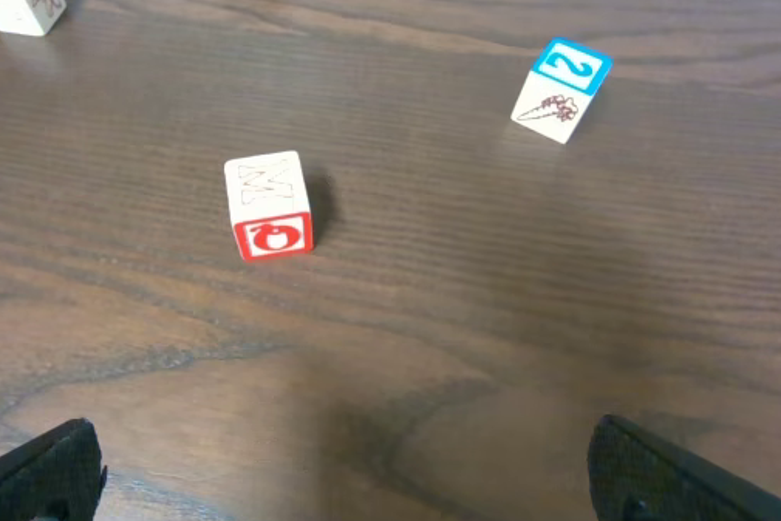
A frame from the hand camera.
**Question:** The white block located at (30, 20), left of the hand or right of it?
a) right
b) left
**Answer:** b) left

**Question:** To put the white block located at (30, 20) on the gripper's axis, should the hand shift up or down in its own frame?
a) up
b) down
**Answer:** a) up

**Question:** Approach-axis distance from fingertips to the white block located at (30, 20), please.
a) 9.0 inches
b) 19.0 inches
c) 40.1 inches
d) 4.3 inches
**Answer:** a) 9.0 inches

